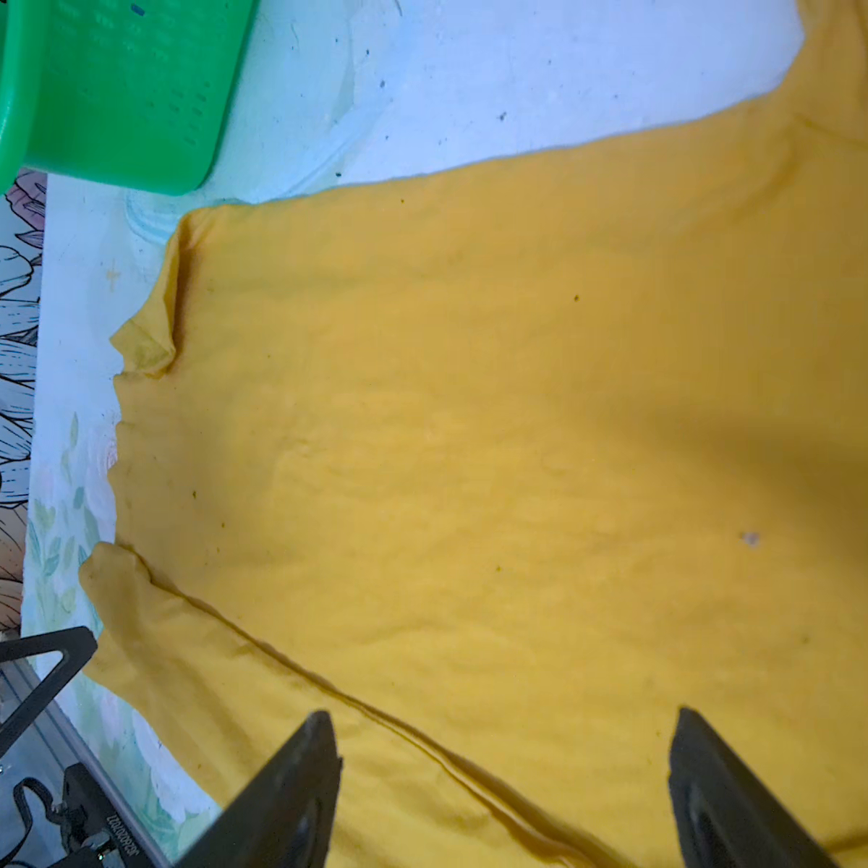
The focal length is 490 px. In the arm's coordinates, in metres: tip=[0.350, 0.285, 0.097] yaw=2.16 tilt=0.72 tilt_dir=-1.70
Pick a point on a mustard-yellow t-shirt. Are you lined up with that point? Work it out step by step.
Mustard-yellow t-shirt: pixel (730, 414)
Going straight down, the gripper lands at: (630, 615)
Offset right in the picture ≈ 0.031 m
Offset up in the picture ≈ 0.062 m
Picture right, in the arm's axes = (cos(yaw), sin(yaw)) = (cos(2.16), sin(2.16)) = (-0.556, 0.831)
Picture up, in the arm's axes = (-sin(yaw), cos(yaw)) = (-0.831, -0.556)
Move = offset right × picture right + offset up × picture up = 0.031 × (-0.556, 0.831) + 0.062 × (-0.831, -0.556) = (-0.069, -0.009) m
New position = tip + move = (0.350, 0.285) + (-0.069, -0.009) = (0.281, 0.276) m
Distance to move = √((-0.069)² + (-0.009)²) = 0.070 m
Lined up (within 0.02 m)? 0.070 ≥ 0.02, so no
